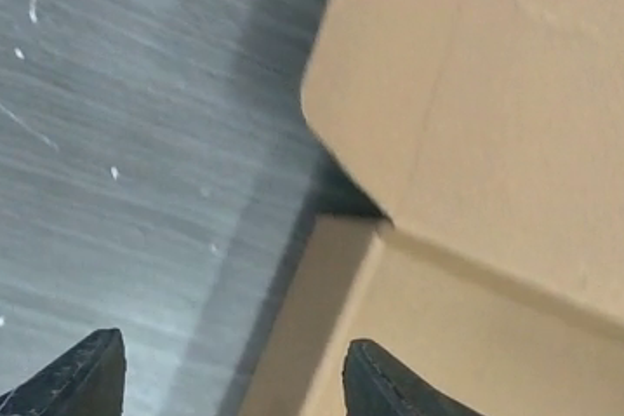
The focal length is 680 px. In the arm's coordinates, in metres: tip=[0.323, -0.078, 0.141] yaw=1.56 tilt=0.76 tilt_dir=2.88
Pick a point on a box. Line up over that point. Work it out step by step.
Box: at (551, 63)
Spot straight below the gripper: (156, 258)
Offset right in the picture ≈ 0.145 m
Offset up in the picture ≈ 0.078 m
Picture right, in the arm's axes = (cos(yaw), sin(yaw)) = (cos(1.56), sin(1.56)) = (0.011, 1.000)
Picture up, in the arm's axes = (-sin(yaw), cos(yaw)) = (-1.000, 0.011)
Move = offset right × picture right + offset up × picture up = 0.145 × (0.011, 1.000) + 0.078 × (-1.000, 0.011) = (-0.076, 0.146) m
Goal = tip + move = (0.323, -0.078) + (-0.076, 0.146) = (0.247, 0.068) m
Length of the move = √((-0.076)² + 0.146²) = 0.165 m
Lined up already (within 0.02 m)? 0.165 ≥ 0.02, so no
